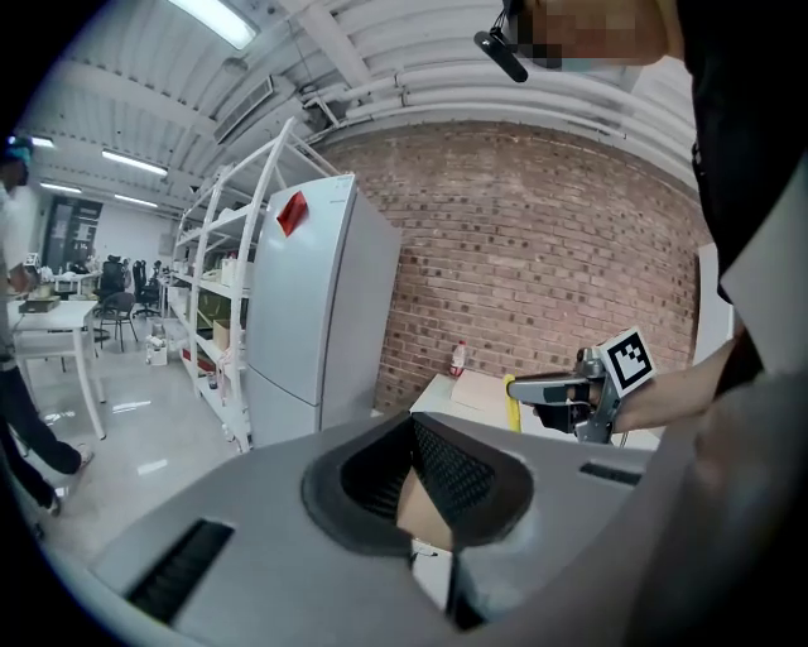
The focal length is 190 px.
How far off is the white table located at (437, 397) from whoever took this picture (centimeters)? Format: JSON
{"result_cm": 78.3}
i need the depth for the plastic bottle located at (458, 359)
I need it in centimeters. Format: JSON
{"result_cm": 99.3}
